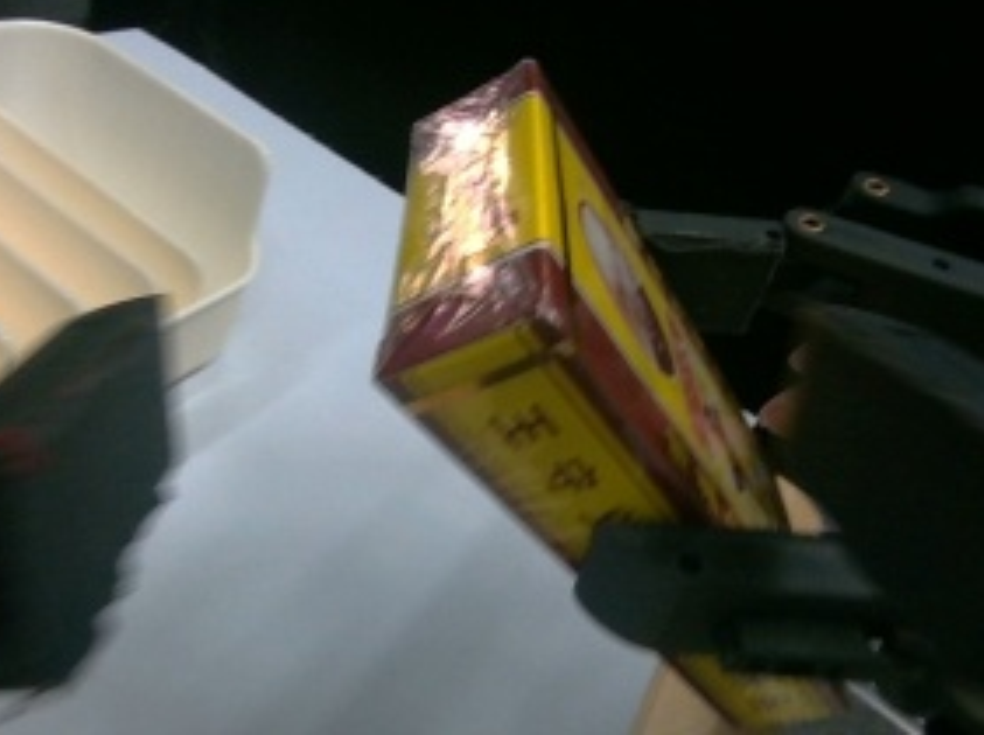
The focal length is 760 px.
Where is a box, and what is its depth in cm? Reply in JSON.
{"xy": [541, 362], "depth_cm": 8.3}
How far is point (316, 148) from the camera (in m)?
0.516
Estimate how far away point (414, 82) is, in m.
1.145
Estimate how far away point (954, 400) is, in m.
0.060
